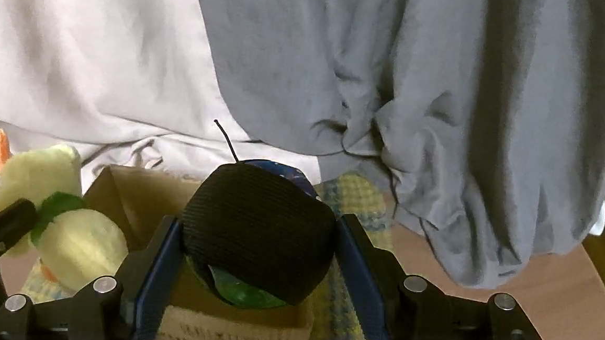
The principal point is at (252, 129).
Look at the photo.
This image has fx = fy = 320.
Operator: Estimate the offset from the camera to the round black knitted toy in mm, expressed along x forward, y right, z down.
Robot: (99, -2, 27)
